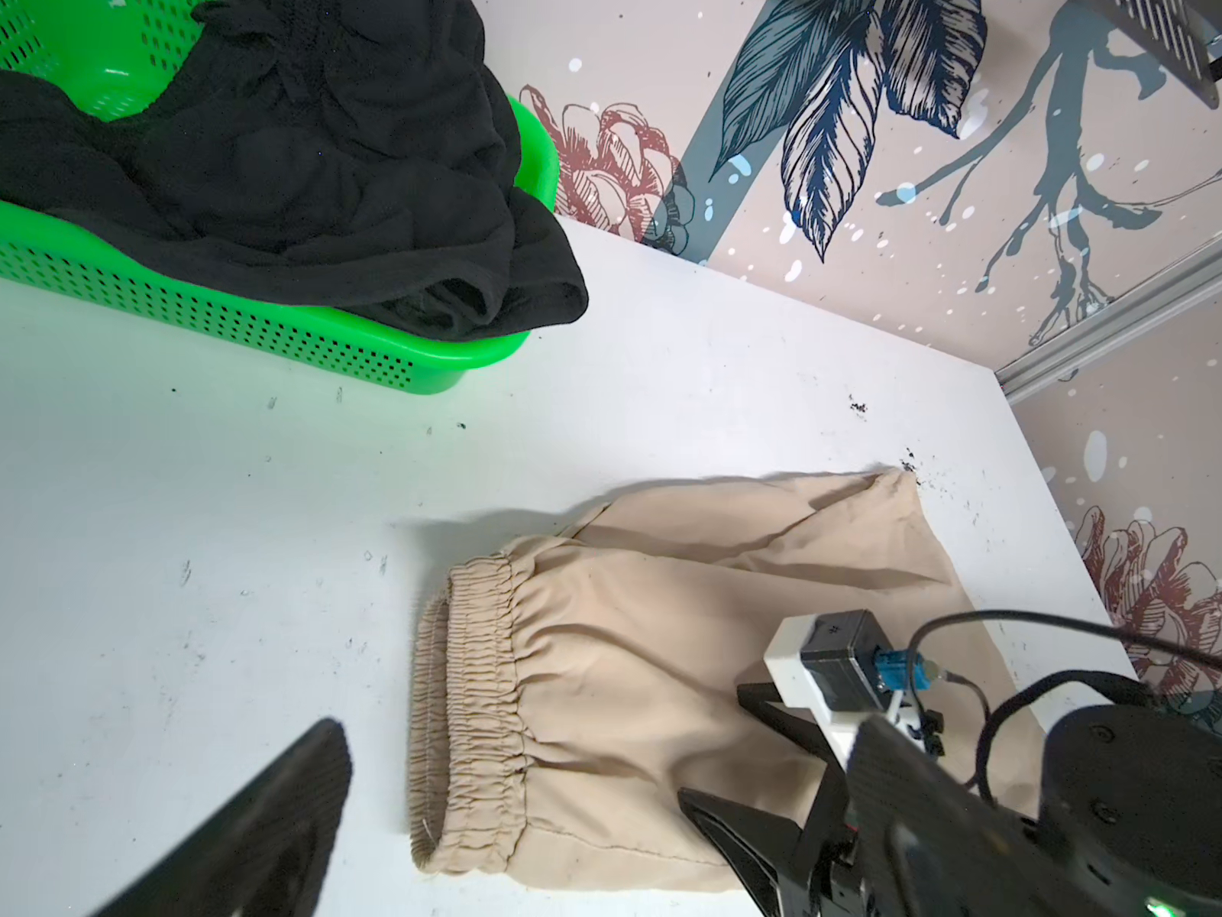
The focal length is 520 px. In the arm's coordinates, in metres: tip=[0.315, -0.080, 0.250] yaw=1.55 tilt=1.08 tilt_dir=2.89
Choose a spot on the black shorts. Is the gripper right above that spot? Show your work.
Black shorts: at (265, 159)
Where the gripper would land: (418, 779)
Offset right in the image ≈ -0.164 m
Offset up in the image ≈ 0.332 m
Image right, in the arm's axes = (cos(yaw), sin(yaw)) = (cos(1.55), sin(1.55)) = (0.021, 1.000)
Image up, in the arm's axes = (-sin(yaw), cos(yaw)) = (-1.000, 0.021)
Move = offset right * image right + offset up * image up = -0.164 * (0.021, 1.000) + 0.332 * (-1.000, 0.021) = (-0.335, -0.157) m
Target = tip + move = (0.315, -0.080) + (-0.335, -0.157) = (-0.020, -0.237) m
Distance to move = sqrt((-0.335)^2 + (-0.157)^2) = 0.370 m
Lined up (within 0.02 m)? 0.370 >= 0.02, so no
